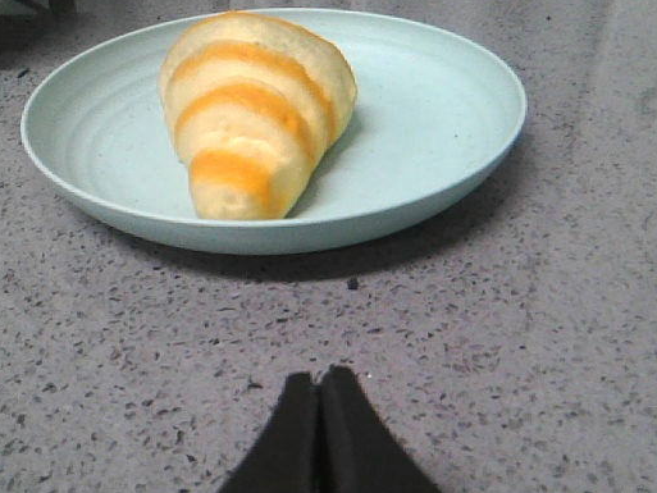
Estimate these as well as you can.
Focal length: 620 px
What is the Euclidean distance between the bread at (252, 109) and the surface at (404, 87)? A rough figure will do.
11 cm

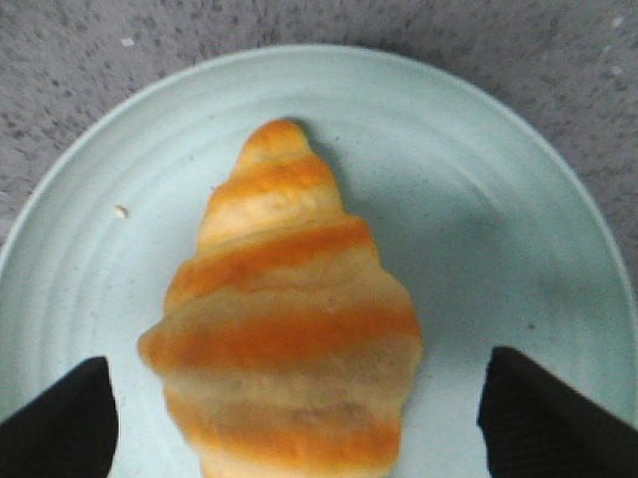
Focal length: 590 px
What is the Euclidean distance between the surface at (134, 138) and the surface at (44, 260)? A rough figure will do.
5 cm

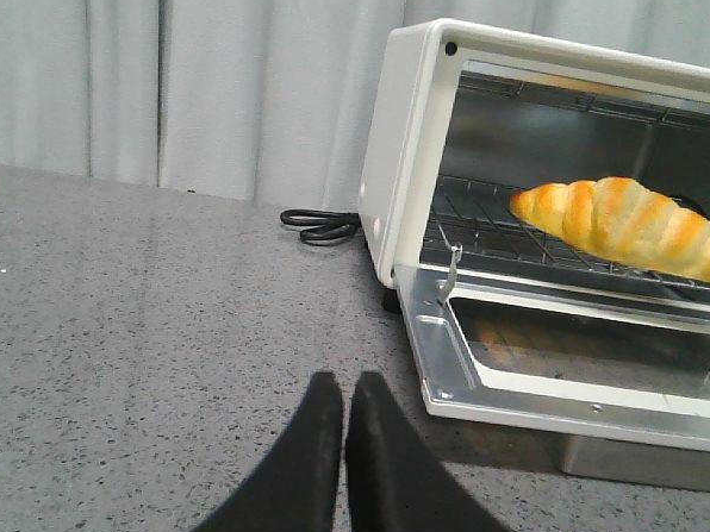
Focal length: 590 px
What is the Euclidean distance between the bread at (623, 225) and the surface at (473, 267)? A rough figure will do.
10 cm

